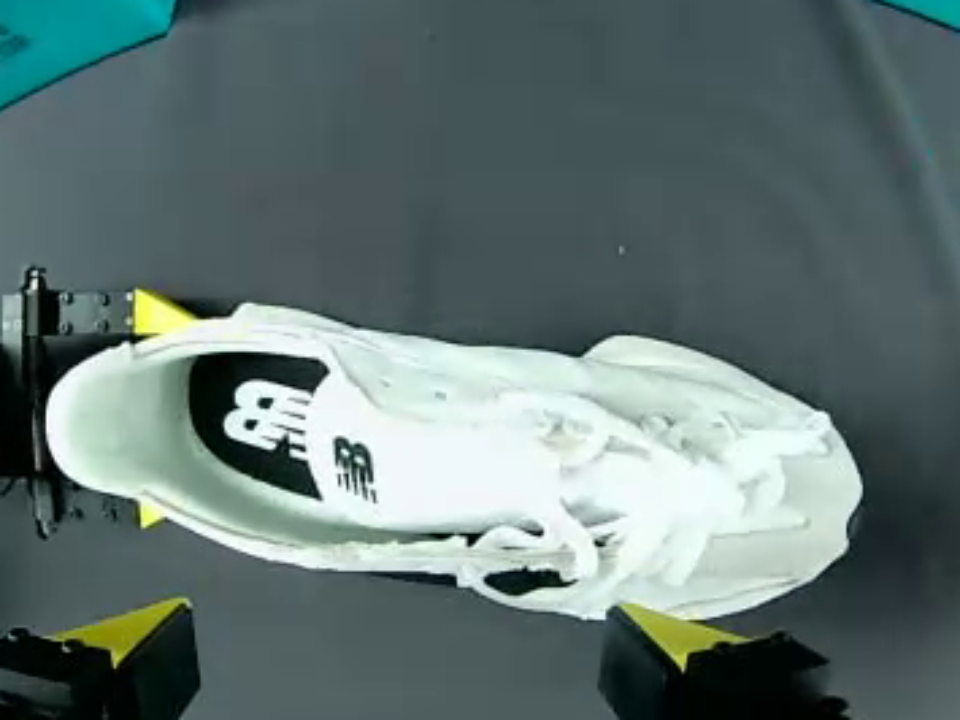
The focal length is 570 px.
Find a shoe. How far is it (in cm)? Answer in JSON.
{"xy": [580, 469], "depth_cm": 14.9}
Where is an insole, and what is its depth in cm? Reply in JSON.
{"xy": [279, 429], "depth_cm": 22.1}
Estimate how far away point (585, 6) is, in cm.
21.5
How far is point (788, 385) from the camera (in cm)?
20.6
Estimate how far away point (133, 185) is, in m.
0.282
